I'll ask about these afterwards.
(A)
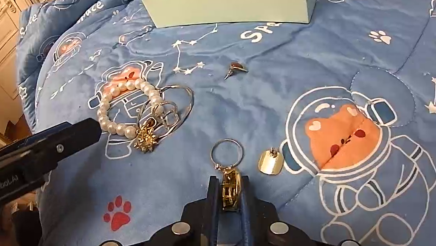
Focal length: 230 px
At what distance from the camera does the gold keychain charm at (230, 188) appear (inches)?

The gold keychain charm at (230, 188) has a depth from the camera of 4.7 inches.

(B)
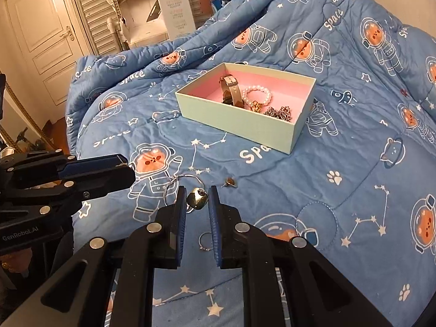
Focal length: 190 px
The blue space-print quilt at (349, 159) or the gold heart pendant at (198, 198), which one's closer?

Of the blue space-print quilt at (349, 159) and the gold heart pendant at (198, 198), the one nearer the lens is the gold heart pendant.

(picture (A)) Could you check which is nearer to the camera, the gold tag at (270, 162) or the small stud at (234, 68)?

From the camera's viewpoint, the closer of the gold tag at (270, 162) and the small stud at (234, 68) is the gold tag.

